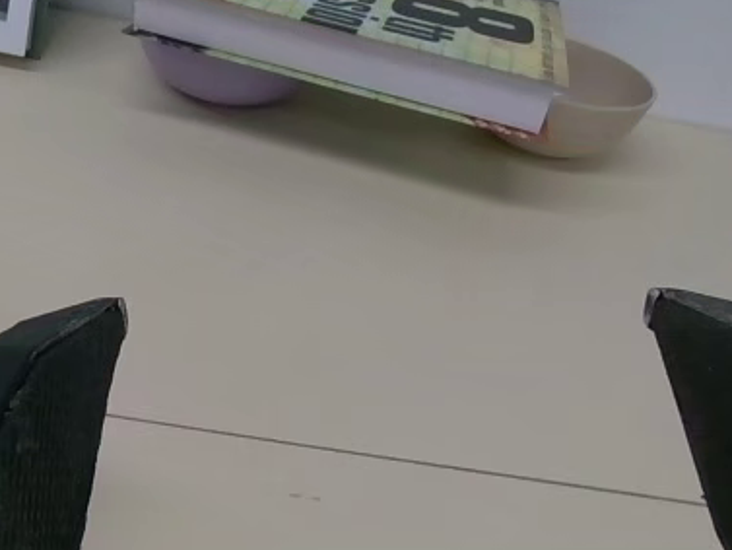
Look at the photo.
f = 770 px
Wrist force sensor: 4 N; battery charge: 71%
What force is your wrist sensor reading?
4 N
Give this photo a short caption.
Book resting across two bowls
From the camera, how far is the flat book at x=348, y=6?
About 47 centimeters
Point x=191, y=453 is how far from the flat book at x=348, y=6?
About 30 centimeters
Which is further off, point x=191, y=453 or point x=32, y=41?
Point x=32, y=41
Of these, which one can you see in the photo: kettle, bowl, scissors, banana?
Bowl
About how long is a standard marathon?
A standard marathon is about 42.2 kilometres long.
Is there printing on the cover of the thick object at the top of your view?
Yes, there is dark printing on its cover.
